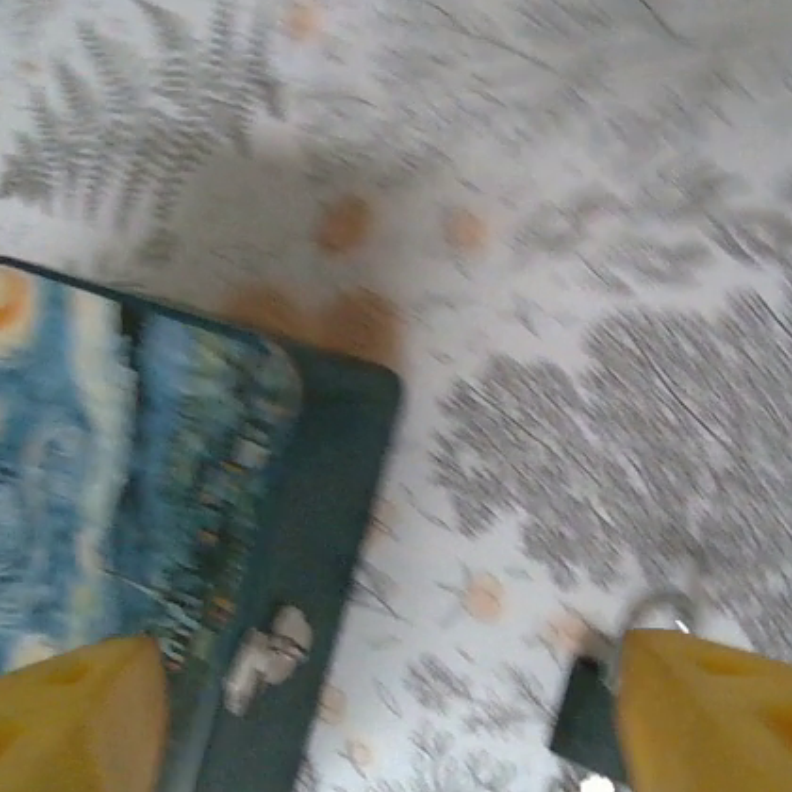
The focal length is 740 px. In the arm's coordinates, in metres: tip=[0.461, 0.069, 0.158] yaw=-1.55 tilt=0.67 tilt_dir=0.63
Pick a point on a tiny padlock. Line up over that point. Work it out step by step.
Tiny padlock: at (589, 713)
Spot straight below the gripper: (583, 542)
Offset right in the image ≈ 0.001 m
Offset up in the image ≈ -0.047 m
Image right, in the arm's axes = (cos(yaw), sin(yaw)) = (cos(-1.55), sin(-1.55)) = (0.021, -1.000)
Image up, in the arm's axes = (-sin(yaw), cos(yaw)) = (1.000, 0.021)
Move = offset right × image right + offset up × image up = 0.001 × (0.021, -1.000) + (-0.047) × (1.000, 0.021) = (-0.047, -0.002) m
Target = tip + move = (0.461, 0.069) + (-0.047, -0.002) = (0.414, 0.067) m
Distance to move = √((-0.047)² + (-0.002)²) = 0.047 m
Lined up to begin with (within 0.02 m)? 0.047 ≥ 0.02, so no
